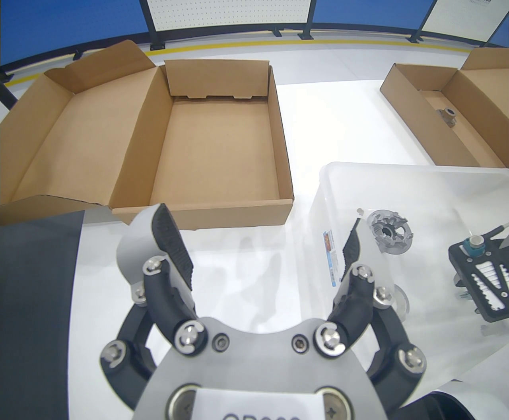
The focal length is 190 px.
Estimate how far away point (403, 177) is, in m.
0.24
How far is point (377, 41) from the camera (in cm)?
157.4
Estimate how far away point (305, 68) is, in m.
1.32
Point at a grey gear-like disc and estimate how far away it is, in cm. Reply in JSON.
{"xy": [389, 234], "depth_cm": 23.3}
